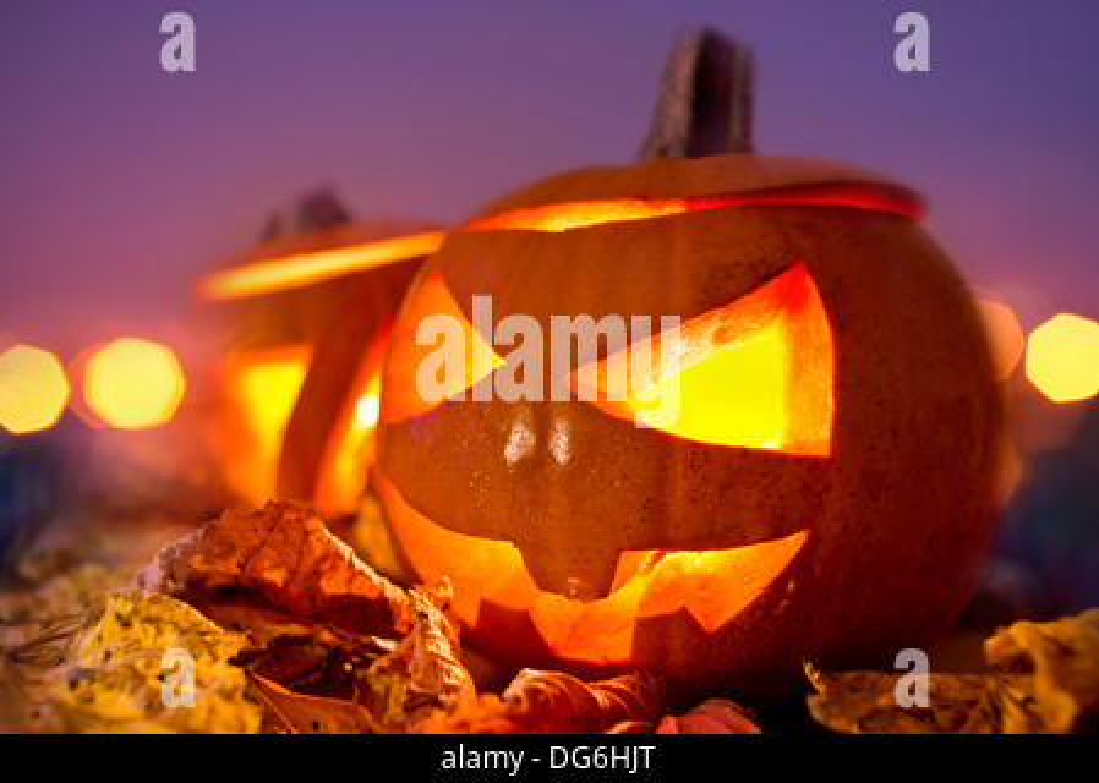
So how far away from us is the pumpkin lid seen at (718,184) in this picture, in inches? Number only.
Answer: 14.0
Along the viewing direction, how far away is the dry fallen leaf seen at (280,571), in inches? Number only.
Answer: 13.5
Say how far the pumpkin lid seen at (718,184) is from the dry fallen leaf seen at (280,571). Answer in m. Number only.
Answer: 0.208
